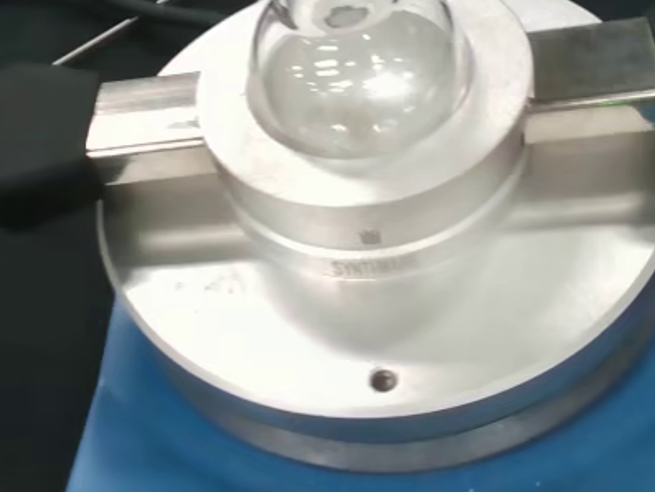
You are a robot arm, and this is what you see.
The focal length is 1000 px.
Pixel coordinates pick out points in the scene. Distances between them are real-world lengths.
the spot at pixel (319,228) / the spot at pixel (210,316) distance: 3.6 centimeters
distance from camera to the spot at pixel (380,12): 20.8 centimeters
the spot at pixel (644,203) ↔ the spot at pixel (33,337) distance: 20.9 centimeters
